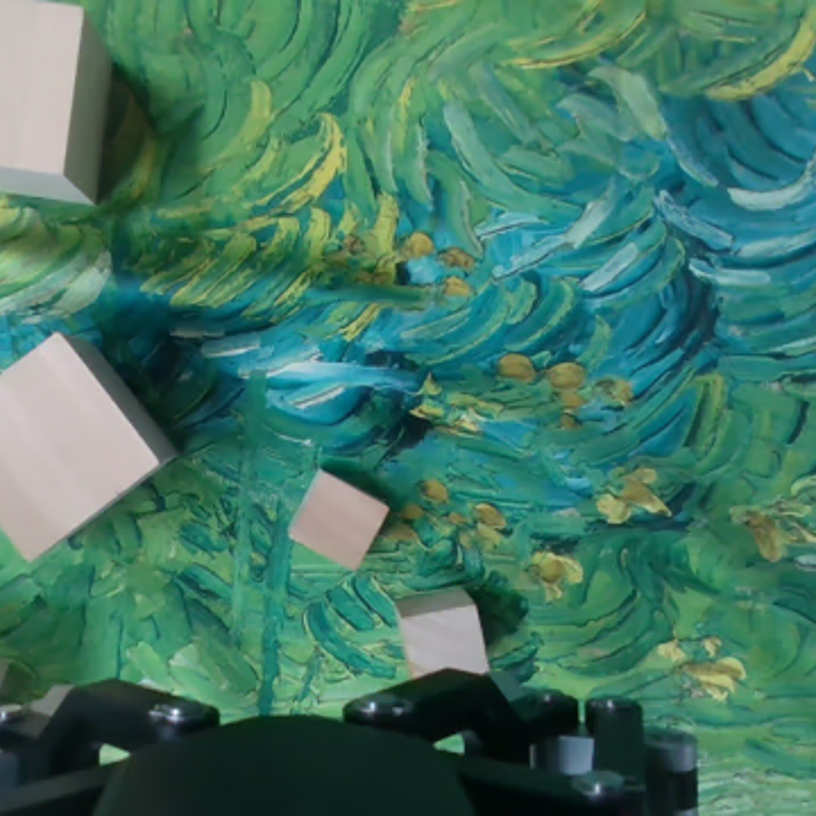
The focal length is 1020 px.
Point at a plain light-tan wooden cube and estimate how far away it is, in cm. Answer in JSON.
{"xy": [53, 443], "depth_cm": 36.5}
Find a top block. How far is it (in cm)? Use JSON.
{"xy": [7, 87], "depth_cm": 36.6}
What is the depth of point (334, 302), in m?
0.419
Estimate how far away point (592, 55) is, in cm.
42.6
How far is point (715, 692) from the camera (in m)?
0.426
